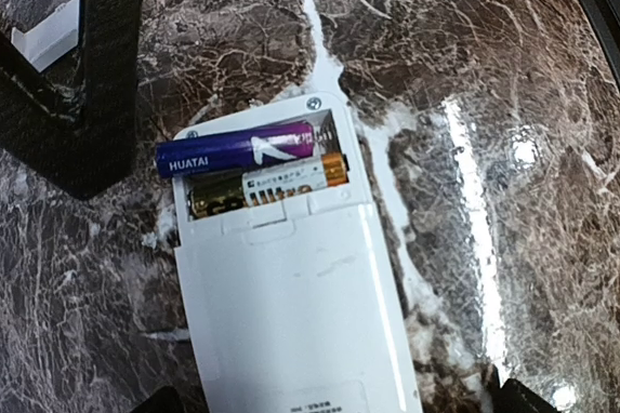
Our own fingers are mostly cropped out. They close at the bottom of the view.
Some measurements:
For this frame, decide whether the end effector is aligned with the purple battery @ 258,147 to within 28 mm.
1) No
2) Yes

1) No

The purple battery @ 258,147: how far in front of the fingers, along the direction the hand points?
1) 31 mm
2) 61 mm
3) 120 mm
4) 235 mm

1) 31 mm

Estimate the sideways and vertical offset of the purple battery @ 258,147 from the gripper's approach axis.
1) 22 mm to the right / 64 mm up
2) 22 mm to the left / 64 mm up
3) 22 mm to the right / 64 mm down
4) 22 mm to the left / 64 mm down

2) 22 mm to the left / 64 mm up

